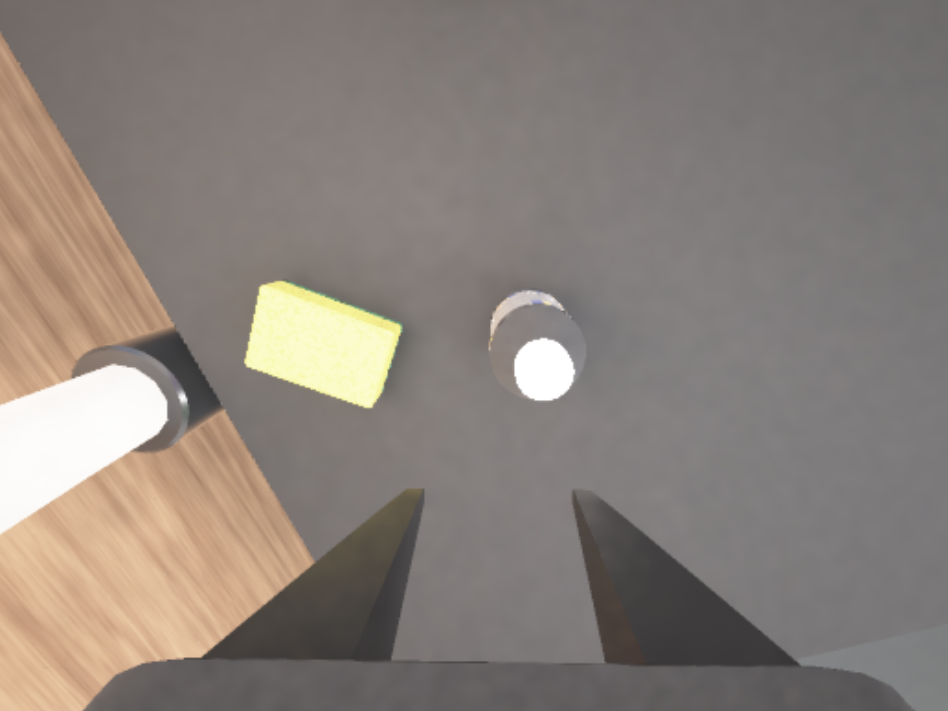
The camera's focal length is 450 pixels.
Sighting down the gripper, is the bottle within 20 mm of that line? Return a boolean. False
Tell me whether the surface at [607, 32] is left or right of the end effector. Right
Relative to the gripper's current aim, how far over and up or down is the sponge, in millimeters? 123 mm left, then 22 mm up
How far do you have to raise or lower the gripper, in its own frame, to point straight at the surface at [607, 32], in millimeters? 212 mm up
